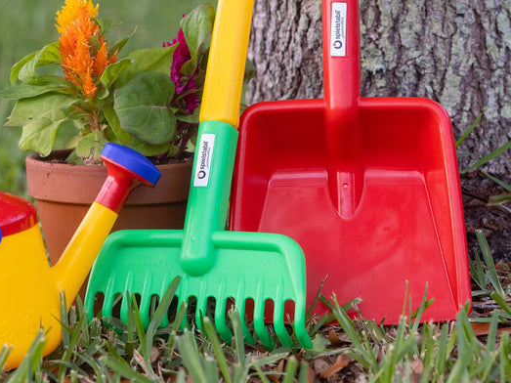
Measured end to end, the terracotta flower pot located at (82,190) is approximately 144 mm.
